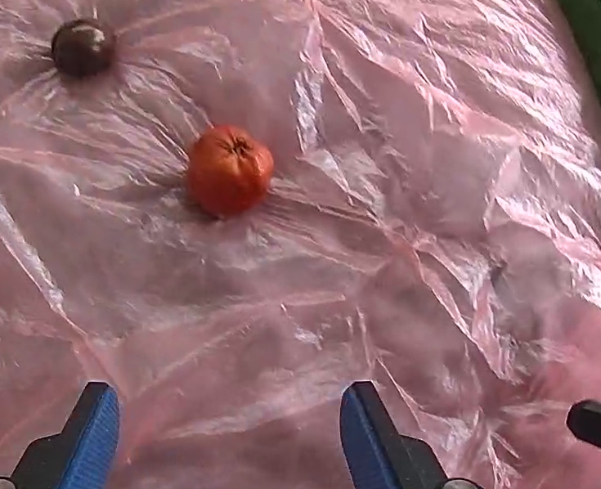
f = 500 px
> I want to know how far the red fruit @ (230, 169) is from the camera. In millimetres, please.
The camera sees the red fruit @ (230, 169) at a depth of 174 millimetres.
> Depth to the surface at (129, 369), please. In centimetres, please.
The surface at (129, 369) sits 16.9 centimetres from the camera.
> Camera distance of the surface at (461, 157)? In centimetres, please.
In this image, the depth of the surface at (461, 157) is roughly 21.4 centimetres.
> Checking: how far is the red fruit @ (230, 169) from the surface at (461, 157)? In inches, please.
The estimated distance from the surface at (461, 157) to the red fruit @ (230, 169) is 4.1 inches.
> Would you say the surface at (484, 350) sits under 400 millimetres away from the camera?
Yes
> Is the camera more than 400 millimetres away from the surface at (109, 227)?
No
